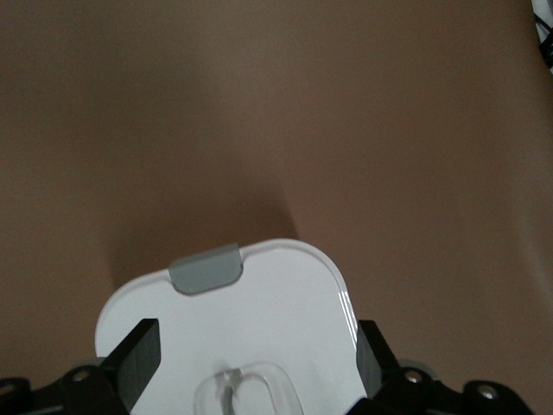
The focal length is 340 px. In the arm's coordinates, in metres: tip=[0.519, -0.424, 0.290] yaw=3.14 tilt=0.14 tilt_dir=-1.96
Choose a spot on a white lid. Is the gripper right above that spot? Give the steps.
White lid: pixel (287, 317)
Spot straight below the gripper: (260, 286)
Gap right in the image ≈ 0.024 m
Gap up in the image ≈ -0.029 m
Image right, in the arm's axes = (cos(yaw), sin(yaw)) = (cos(3.14), sin(3.14)) = (-1.000, 0.002)
Image up, in the arm's axes = (-sin(yaw), cos(yaw)) = (-0.002, -1.000)
Move = gap right × image right + gap up × image up = 0.024 × (-1.000, 0.002) + (-0.029) × (-0.002, -1.000) = (-0.024, 0.029) m
Goal = tip + move = (0.519, -0.424) + (-0.024, 0.029) = (0.495, -0.395) m
Distance to move = √((-0.024)² + 0.029²) = 0.038 m
Lined up (within 0.02 m)? 0.038 ≥ 0.02, so no
